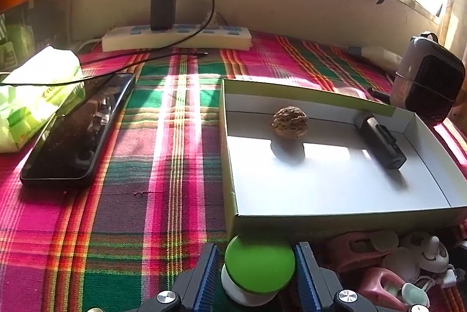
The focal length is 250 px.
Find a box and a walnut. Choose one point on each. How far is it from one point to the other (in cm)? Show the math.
Box: pixel (319, 186), depth ≈ 18.8 cm
Walnut: pixel (290, 123), depth ≈ 20.2 cm
Offset across the image ≈ 5.7 cm
Depth offset = 20.2 − 18.8 = 1.4 cm
Total distance = √(offset across the image² + depth offset²) = √(5.7² + 1.4²) = 5.9 cm
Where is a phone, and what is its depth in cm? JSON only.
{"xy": [63, 159], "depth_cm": 15.0}
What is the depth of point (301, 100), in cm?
23.2
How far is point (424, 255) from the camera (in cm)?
14.1
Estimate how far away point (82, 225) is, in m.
0.131
